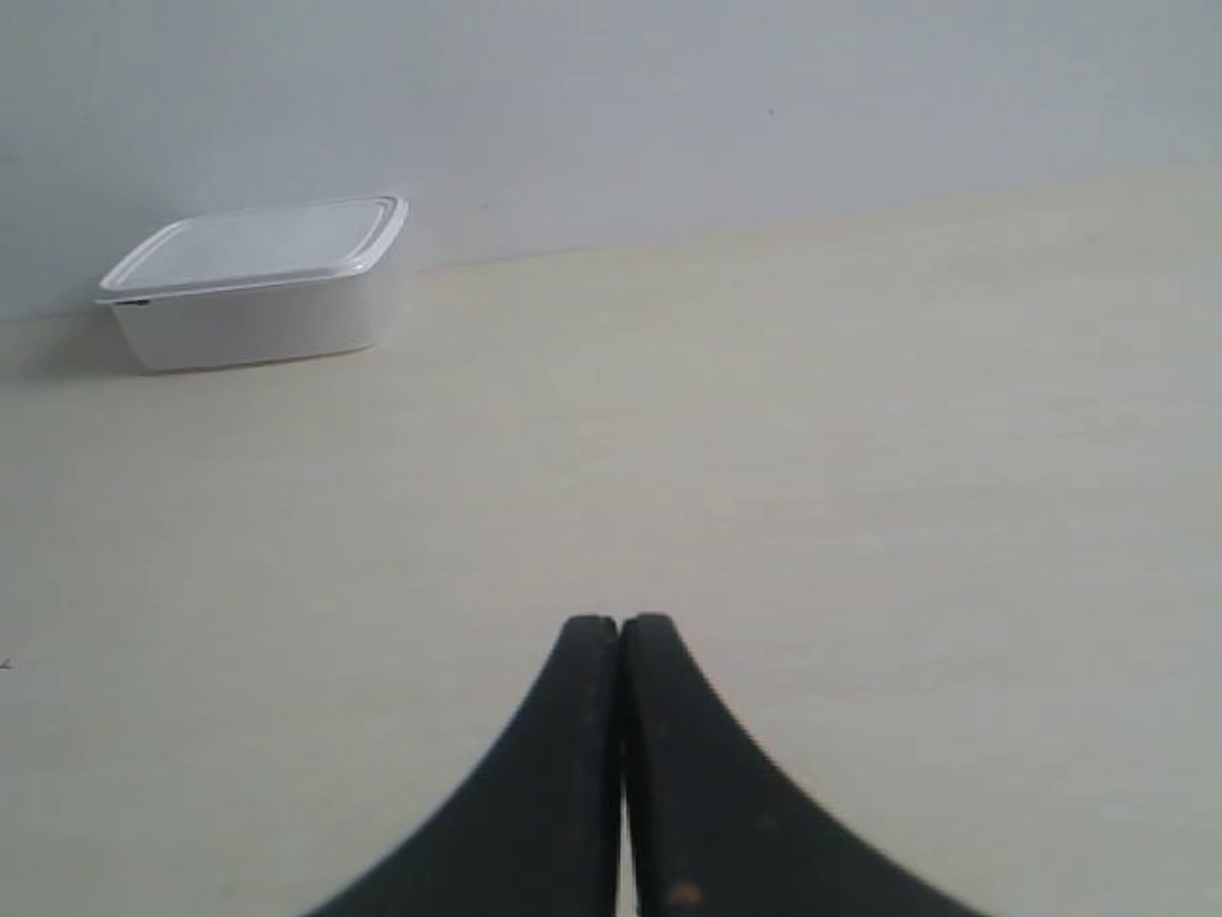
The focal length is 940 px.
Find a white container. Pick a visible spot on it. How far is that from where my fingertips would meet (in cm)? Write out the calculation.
Where the fingertips would meet: pixel (620, 686), depth ≈ 12.0 cm
White container: pixel (260, 285), depth ≈ 58.8 cm
Ahead = object depth − fingertip depth = 58.8 − 12.0 = 46.8 cm
Right of the fingertips ≈ -21.8 cm
Down from the fingertips ≈ -11.9 cm
Straight-line distance = √(ahead² + right² + down²) = √(46.8² + (-21.8)² + (-11.9)²) = 53.0 cm
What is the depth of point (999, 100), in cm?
64.5
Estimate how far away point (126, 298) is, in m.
0.601
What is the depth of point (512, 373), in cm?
56.8
